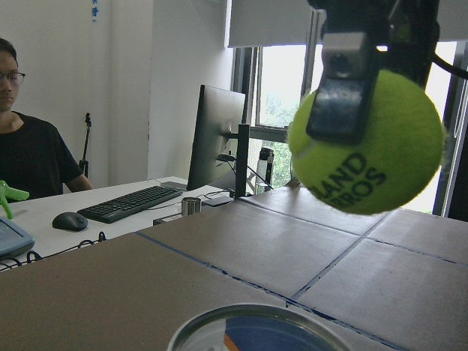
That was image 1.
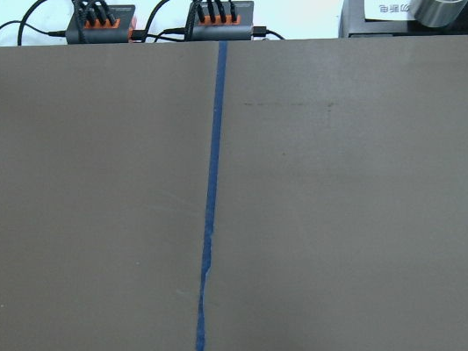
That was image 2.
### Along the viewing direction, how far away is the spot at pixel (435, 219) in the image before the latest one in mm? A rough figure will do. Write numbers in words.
One thousand ninety-one millimetres.

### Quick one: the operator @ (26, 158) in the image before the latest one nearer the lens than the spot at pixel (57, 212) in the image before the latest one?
No.

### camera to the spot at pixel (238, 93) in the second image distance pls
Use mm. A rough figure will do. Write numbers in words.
Four hundred fifty-eight millimetres.

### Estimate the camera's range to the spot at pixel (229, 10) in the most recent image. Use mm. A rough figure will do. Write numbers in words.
Five hundred thirty-six millimetres.

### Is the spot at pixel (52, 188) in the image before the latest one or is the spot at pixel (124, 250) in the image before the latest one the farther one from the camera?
The spot at pixel (52, 188) in the image before the latest one.

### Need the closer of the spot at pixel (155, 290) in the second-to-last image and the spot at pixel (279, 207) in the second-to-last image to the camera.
The spot at pixel (155, 290) in the second-to-last image.

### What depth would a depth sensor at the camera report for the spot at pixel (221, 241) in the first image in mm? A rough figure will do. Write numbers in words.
Seven hundred seventy-nine millimetres.

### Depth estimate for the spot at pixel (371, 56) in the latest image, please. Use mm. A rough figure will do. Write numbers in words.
Four hundred forty-four millimetres.

